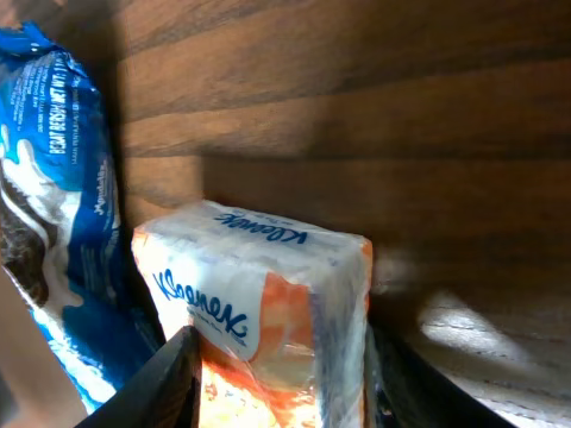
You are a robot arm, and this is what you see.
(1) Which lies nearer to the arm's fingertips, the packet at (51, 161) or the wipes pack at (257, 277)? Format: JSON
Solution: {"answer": "wipes pack"}
